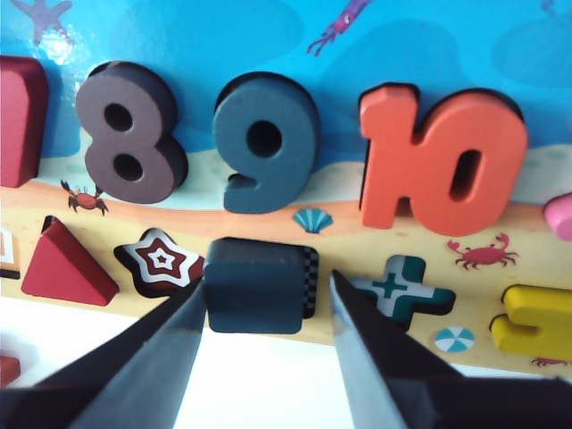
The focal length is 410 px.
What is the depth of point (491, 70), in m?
0.095
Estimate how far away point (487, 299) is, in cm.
13.3
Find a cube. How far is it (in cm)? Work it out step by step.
Pixel: (257, 286)
Edges: (258, 333), (262, 241)
Size in the image = sqrt((262 - 258)^2 + (333 - 241)^2) = 92 px
Real size ≈ 2.9 cm
Distance from the camera = focal length * real size / size in the image = 410 * 2.9 / 92 = 12.9 cm
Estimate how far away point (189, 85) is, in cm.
10.9
